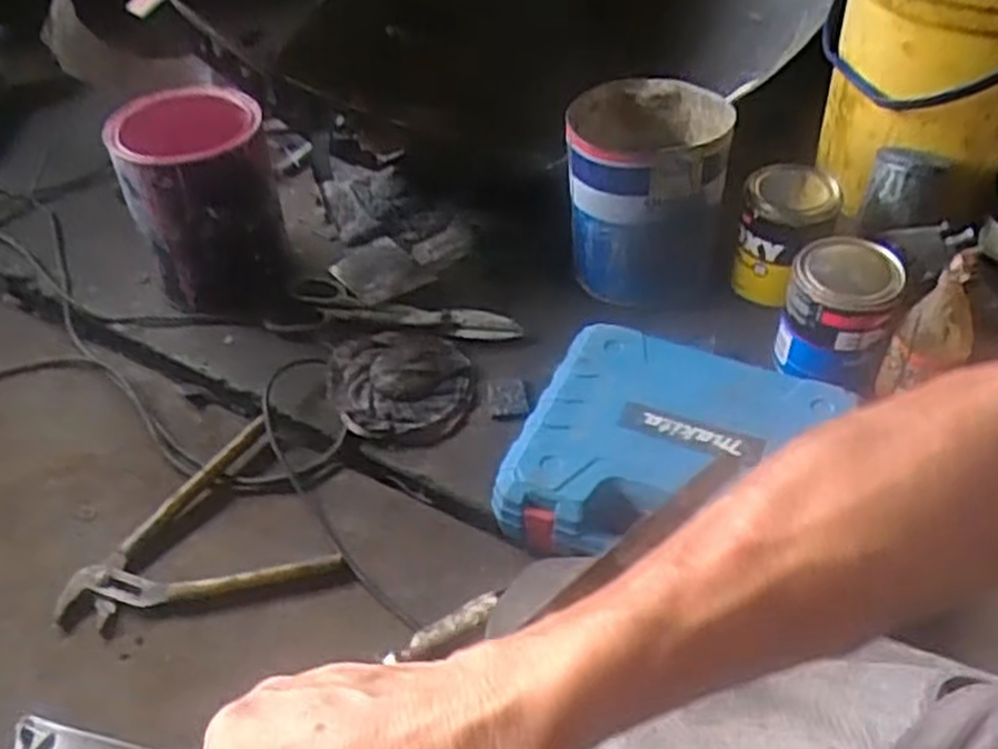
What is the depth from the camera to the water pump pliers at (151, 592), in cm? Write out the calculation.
Edge pixels: (55, 620), (341, 554)
Real size across the line of sight ≈ 26.0 cm
Size in pixels = √((341 - 55)² + (620 - 554)²) = 294 px
Focal length ≈ 870 px
Distance = focal length · real size / size in pixels = 870 · 26.0 / 294 = 76.9 cm
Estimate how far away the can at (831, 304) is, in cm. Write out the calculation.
Edge pixels: (861, 238), (823, 382)
Real size across the line of sight ≈ 14.8 cm
Size in pixels = √((861 - 823)² + (382 - 238)²) = 149 px
Distance = focal length · real size / size in pixels = 870 · 14.8 / 149 = 86.4 cm
